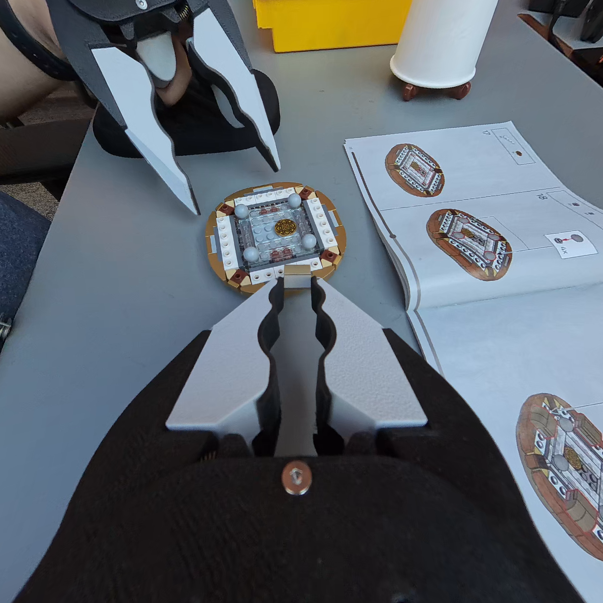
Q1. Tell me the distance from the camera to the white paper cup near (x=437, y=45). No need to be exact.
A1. 10 in

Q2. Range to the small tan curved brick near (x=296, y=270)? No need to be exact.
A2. 6 in

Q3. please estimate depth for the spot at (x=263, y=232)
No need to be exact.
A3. 7 in

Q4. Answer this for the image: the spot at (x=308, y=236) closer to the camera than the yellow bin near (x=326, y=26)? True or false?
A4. true

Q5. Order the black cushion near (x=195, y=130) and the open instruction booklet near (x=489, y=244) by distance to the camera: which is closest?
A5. the open instruction booklet

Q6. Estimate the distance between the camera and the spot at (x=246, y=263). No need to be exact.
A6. 7 in

